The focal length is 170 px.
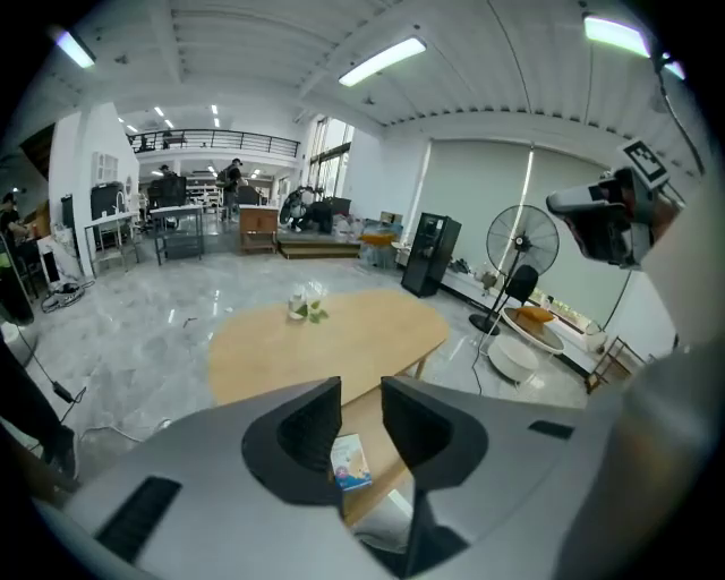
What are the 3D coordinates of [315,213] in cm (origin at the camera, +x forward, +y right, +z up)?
(375.5, -108.1, 185.5)

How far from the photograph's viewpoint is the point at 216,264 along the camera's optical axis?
78.19 inches

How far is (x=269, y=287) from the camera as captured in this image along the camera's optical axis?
5.743 feet

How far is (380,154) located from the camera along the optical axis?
3234mm

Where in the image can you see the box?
(349, 463)

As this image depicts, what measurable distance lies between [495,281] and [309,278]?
2.611m

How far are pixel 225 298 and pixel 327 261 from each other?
1.823 metres

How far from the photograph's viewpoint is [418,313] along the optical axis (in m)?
0.854

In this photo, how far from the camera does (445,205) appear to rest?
264.5cm

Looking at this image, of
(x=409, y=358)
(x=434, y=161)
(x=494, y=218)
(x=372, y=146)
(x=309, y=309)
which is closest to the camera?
(x=409, y=358)

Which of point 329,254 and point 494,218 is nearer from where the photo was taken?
point 494,218

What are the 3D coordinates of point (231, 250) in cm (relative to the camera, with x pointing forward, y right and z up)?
(251.6, -226.0, 71.3)

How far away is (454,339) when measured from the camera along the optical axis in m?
1.505

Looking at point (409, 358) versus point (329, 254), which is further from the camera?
point (329, 254)

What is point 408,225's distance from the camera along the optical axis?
312.9cm

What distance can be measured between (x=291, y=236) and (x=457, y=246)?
3117 mm

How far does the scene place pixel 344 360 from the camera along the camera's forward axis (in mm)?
496

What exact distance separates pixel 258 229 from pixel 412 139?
129.38 inches
